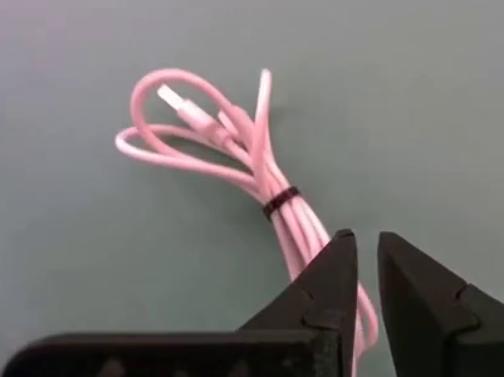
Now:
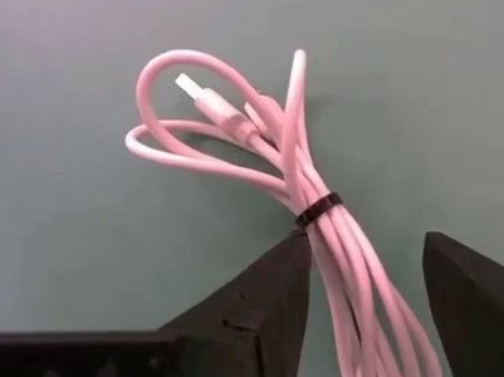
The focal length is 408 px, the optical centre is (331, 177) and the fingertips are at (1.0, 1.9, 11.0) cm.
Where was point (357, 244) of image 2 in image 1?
[314, 228]
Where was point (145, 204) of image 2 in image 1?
[130, 199]
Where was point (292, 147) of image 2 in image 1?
[260, 150]
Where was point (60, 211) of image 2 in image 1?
[52, 206]
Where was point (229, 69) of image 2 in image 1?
[207, 85]
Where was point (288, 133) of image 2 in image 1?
[257, 139]
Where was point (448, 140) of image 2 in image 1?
[386, 143]
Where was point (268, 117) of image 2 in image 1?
[239, 124]
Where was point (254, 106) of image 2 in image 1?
[228, 115]
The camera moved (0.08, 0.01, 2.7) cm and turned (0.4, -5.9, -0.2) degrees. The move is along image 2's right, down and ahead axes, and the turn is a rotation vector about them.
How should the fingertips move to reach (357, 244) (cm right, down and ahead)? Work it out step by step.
Same point in image 1: (314, 228)
Lens distortion: small
Without the rotation = (314, 228) rotated by (-0.4, 5.9, 0.2) degrees = (356, 231)
Shift in y = 231 - 244 = -13 px
Pixels from centre = 231 - 177 = 54 px
Depth = (focal length * move down - pixels from centre * move ahead) / shift = (408 * 0.01 - 54 * 2.7) / (-13) = (4.08 - 145.8) / (-13) = -141.72 / (-13) = 10.9 cm
Right of the camera = (x - centre x) * depth / focal length = (357 - 331) * 10.9 / 408 = 0.7 cm
Down from the camera = (y - centre y) * depth / focal length = (244 - 177) * 10.9 / 408 = 1.8 cm
Offset = (right, down, depth) - fingertips = (0.7, 1.8, 10.9) - (1.0, 1.9, 11.0) = (-0.3, -0.1, -0.1) cm
Is that point where the fingertips would close? yes
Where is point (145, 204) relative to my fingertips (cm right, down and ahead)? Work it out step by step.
Same point in image 1: (130, 199)
Lens distortion: small
Without the rotation = (130, 199) rotated by (-0.4, 5.9, 0.2) degrees = (180, 200)
Shift in x = 180 - 145 = 35 px
Pixels from centre = 180 - 331 = -151 px
Depth = (focal length * move right - pixels from centre * move ahead) / shift = (408 * 0.08 - (-151) * 2.7) / 35 = (32.64 - (-407.7)) / 35 = 440.34 / 35 = 12.6 cm
Right of the camera = (x - centre x) * depth / focal length = (145 - 331) * 12.6 / 408 = -5.7 cm
Down from the camera = (y - centre y) * depth / focal length = (204 - 177) * 12.6 / 408 = 0.8 cm
Offset = (right, down, depth) - fingertips = (-5.7, 0.8, 12.6) - (1.0, 1.9, 11.0) = (-6.7, -1.1, 1.6) cm
Is that point where the fingertips would close? no
